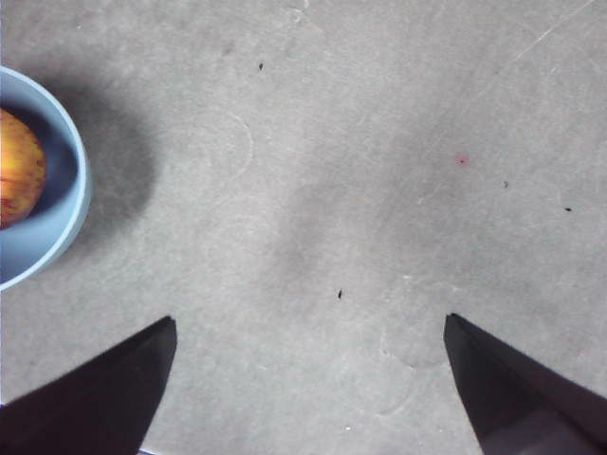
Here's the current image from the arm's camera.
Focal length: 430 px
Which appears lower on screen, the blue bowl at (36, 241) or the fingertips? the fingertips
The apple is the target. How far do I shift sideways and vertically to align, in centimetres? left: 14.7 cm / up: 2.8 cm
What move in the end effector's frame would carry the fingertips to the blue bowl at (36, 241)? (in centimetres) left: 15.8 cm / down: 2.5 cm / forward: 12.2 cm
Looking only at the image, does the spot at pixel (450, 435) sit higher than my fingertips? no
